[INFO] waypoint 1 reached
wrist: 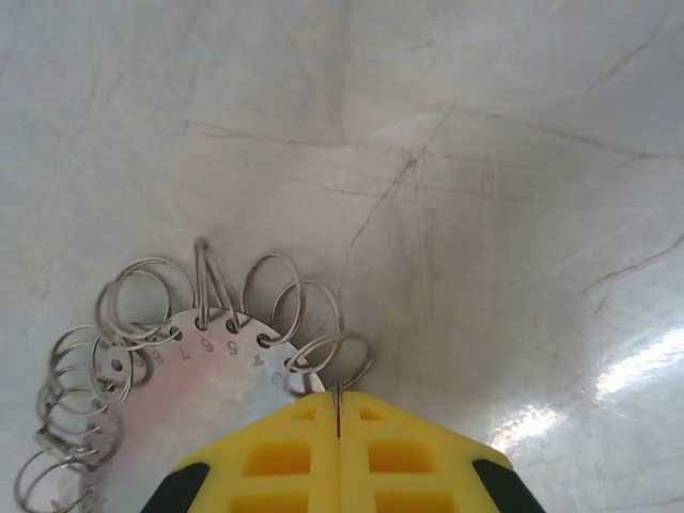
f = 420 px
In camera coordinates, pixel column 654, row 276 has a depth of eight centimetres.
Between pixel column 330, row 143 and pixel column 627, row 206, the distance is six centimetres.
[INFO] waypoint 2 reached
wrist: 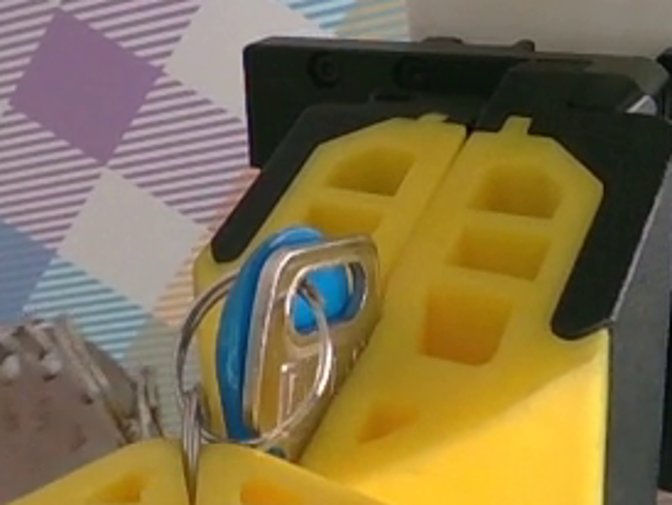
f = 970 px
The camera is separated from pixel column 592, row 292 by eleven centimetres.
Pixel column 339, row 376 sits ten centimetres from the camera.
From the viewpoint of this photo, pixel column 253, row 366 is nine centimetres away.
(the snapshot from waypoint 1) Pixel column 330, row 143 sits ten centimetres from the camera.
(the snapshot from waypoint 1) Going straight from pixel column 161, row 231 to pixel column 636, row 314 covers twelve centimetres.
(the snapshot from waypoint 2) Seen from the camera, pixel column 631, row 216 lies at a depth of twelve centimetres.
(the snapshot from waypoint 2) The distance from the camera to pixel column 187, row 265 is seventy-four centimetres.
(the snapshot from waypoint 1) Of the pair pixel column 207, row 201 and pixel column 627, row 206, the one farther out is pixel column 207, row 201.
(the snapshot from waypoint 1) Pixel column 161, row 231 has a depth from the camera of twelve centimetres.
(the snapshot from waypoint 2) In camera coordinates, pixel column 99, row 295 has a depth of seventy-five centimetres.
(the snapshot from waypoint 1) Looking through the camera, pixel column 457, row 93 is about eight centimetres away.
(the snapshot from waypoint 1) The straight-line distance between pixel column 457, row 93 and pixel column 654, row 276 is five centimetres.
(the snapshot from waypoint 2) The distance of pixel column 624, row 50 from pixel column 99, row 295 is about sixty-four centimetres.
